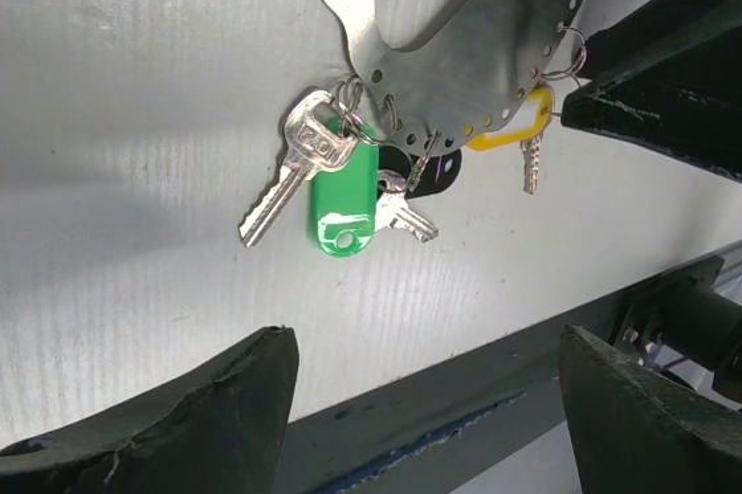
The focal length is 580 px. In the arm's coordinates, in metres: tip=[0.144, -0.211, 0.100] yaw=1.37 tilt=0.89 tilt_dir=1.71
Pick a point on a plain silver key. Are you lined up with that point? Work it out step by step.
Plain silver key: at (318, 151)
Going straight down, the gripper lands at: (268, 244)
Error right in the picture ≈ 0.020 m
Error up in the picture ≈ 0.028 m
Picture right, in the arm's axes = (cos(yaw), sin(yaw)) = (cos(1.37), sin(1.37)) = (0.199, 0.980)
Picture up, in the arm's axes = (-sin(yaw), cos(yaw)) = (-0.980, 0.199)
Move = error right × picture right + error up × picture up = 0.020 × (0.199, 0.980) + 0.028 × (-0.980, 0.199) = (-0.023, 0.025) m
Goal = tip + move = (0.144, -0.211) + (-0.023, 0.025) = (0.121, -0.186) m
Distance to move = √((-0.023)² + 0.025²) = 0.034 m
Lined up (within 0.02 m)? 0.034 ≥ 0.02, so no
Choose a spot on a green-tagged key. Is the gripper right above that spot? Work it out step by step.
Green-tagged key: at (342, 204)
Going straight down, the gripper lands at: (268, 244)
Error right in the picture ≈ 0.025 m
Error up in the picture ≈ 0.008 m
Picture right, in the arm's axes = (cos(yaw), sin(yaw)) = (cos(1.37), sin(1.37)) = (0.199, 0.980)
Picture up, in the arm's axes = (-sin(yaw), cos(yaw)) = (-0.980, 0.199)
Move = error right × picture right + error up × picture up = 0.025 × (0.199, 0.980) + 0.008 × (-0.980, 0.199) = (-0.003, 0.026) m
Goal = tip + move = (0.144, -0.211) + (-0.003, 0.026) = (0.141, -0.185) m
Distance to move = √((-0.003)² + 0.026²) = 0.026 m
Lined up (within 0.02 m)? 0.026 ≥ 0.02, so no
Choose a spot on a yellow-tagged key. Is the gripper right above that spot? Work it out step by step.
Yellow-tagged key: at (526, 127)
Going straight down, the gripper lands at: (268, 244)
Error right in the picture ≈ 0.124 m
Error up in the picture ≈ 0.007 m
Picture right, in the arm's axes = (cos(yaw), sin(yaw)) = (cos(1.37), sin(1.37)) = (0.199, 0.980)
Picture up, in the arm's axes = (-sin(yaw), cos(yaw)) = (-0.980, 0.199)
Move = error right × picture right + error up × picture up = 0.124 × (0.199, 0.980) + 0.007 × (-0.980, 0.199) = (0.018, 0.123) m
Goal = tip + move = (0.144, -0.211) + (0.018, 0.123) = (0.162, -0.088) m
Distance to move = √(0.018² + 0.123²) = 0.124 m
Lined up (within 0.02 m)? 0.124 ≥ 0.02, so no
